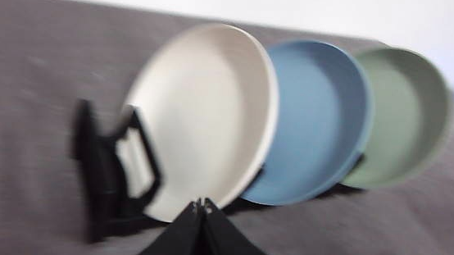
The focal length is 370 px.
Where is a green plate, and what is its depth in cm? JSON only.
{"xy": [412, 98], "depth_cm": 48.8}
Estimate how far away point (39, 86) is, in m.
0.491
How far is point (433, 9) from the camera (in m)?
1.027
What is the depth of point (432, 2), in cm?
100.8
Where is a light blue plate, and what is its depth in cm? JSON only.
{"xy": [327, 104], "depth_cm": 41.9}
